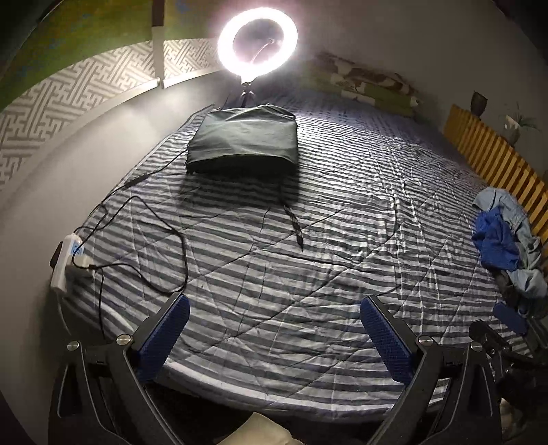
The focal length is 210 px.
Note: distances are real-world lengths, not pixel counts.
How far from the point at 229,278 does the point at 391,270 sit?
311 millimetres

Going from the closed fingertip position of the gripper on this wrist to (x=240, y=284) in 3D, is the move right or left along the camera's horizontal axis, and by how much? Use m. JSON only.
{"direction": "left", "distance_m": 0.058}

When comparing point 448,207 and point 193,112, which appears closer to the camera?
point 448,207

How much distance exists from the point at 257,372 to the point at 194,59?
0.973m

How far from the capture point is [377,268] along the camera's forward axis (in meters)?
0.374

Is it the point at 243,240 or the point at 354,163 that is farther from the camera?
the point at 354,163

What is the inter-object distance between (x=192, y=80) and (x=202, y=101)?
135mm

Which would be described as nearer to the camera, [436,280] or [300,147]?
[436,280]

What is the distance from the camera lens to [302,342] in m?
0.286

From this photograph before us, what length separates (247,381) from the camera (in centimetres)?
24.2

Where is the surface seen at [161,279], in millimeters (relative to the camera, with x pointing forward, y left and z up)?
(341, 208, -89)

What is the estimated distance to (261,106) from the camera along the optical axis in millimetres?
619

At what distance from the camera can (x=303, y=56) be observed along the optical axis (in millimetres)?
1243

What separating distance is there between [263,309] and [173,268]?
18.3 cm

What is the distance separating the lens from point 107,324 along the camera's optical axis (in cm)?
26.2

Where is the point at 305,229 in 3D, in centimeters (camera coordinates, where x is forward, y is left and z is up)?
(43.1, -6.3, 0.3)

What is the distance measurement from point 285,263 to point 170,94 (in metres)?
0.761

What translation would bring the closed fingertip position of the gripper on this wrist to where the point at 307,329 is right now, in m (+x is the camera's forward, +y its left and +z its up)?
(0.170, -0.051, -0.118)

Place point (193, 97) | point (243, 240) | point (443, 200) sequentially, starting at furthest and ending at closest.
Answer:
point (193, 97) > point (443, 200) > point (243, 240)

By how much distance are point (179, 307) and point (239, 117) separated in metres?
0.646

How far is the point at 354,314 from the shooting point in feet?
1.035

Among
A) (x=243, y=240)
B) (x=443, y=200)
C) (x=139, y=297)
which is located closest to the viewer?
(x=139, y=297)

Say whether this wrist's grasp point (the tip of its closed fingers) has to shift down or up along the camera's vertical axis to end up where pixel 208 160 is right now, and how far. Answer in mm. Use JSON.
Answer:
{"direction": "up", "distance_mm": 203}

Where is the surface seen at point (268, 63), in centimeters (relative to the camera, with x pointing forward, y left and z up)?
(63.9, 2.5, 65.7)

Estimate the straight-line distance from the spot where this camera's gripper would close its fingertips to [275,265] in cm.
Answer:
24.6

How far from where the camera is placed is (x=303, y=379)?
0.813 ft

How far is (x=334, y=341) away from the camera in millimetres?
287
